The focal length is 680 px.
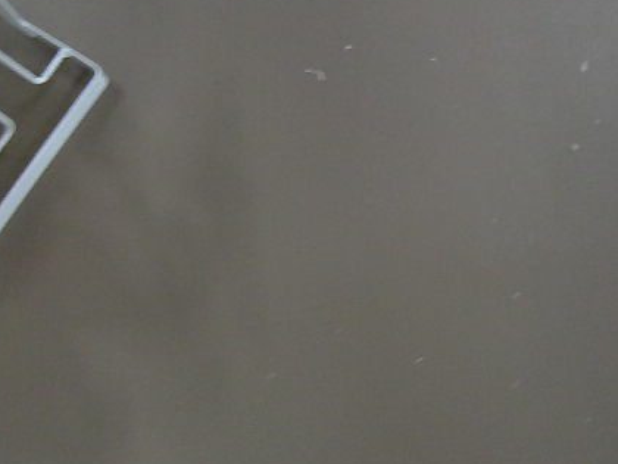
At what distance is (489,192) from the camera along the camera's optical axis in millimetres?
399

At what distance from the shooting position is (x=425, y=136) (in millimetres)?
408

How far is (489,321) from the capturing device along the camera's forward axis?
15.01 inches

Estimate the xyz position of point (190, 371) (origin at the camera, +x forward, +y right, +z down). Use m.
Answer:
(0.379, -0.065, 0.077)

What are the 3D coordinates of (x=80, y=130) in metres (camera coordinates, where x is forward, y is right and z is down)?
(0.413, -0.135, -0.060)

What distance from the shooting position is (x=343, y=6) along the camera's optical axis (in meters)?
0.428

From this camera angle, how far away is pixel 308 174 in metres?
0.404

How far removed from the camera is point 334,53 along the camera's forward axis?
42.1cm

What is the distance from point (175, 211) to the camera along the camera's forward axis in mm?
400

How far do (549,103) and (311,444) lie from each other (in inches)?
9.63

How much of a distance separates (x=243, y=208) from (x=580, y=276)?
0.650ft

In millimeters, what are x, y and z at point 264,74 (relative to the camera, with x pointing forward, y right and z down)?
(419, -27, -96)

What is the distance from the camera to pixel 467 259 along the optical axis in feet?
1.278

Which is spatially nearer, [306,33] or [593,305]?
[593,305]

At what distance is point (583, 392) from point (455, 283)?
3.62 inches

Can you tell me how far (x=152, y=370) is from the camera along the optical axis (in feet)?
1.244

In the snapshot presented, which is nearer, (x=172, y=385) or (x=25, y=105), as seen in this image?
(x=172, y=385)

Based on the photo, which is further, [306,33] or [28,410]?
[306,33]

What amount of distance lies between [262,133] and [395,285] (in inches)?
4.70

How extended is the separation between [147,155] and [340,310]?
5.72 inches

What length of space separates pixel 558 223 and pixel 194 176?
0.214m
